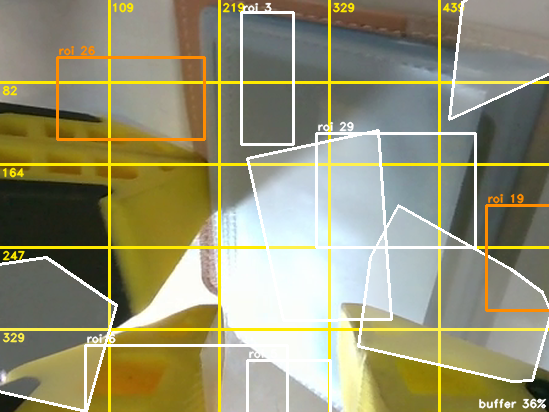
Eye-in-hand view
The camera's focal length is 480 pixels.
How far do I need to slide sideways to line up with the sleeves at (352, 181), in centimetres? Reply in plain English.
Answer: Relative to the jaws, the side-to-side position of the sleeves at (352, 181) is 1.4 cm right.
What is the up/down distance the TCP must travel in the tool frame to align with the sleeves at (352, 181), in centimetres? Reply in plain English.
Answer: In the tool frame, the up-or-down offset from the tool line to the sleeves at (352, 181) is 2.6 cm up.
